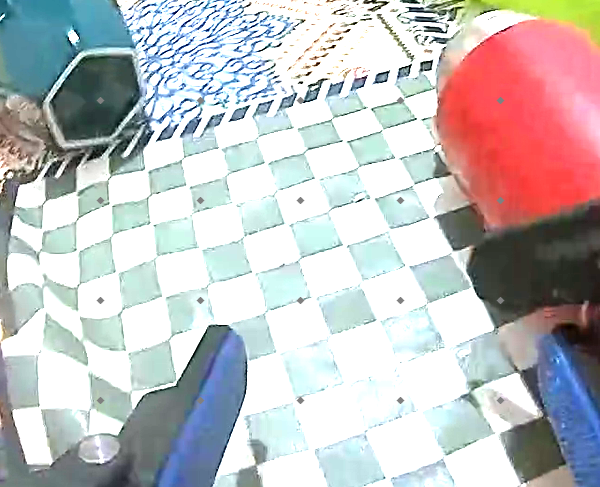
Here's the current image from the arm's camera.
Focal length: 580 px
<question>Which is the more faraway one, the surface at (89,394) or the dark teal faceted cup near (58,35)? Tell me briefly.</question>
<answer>The dark teal faceted cup near (58,35), I'd say.</answer>
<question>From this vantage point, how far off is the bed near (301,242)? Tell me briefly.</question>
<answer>About 183 millimeters from the camera.</answer>
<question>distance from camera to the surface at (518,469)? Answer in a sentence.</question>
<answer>The surface at (518,469) sits about 129 millimeters away.</answer>
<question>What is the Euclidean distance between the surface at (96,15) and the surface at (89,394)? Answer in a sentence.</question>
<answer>It comes to 137 millimeters.</answer>
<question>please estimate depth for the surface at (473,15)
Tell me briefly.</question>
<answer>About 254 millimeters.</answer>
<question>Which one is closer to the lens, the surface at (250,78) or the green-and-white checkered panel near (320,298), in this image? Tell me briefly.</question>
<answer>Looks like the green-and-white checkered panel near (320,298).</answer>
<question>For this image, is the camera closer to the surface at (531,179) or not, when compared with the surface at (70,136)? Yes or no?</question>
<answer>Yes</answer>
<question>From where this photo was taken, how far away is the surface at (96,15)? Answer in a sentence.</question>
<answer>Its depth is about 196 millimeters.</answer>
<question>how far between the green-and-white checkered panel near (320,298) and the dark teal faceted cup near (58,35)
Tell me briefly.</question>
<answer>Roughly 132 millimeters in a straight line.</answer>
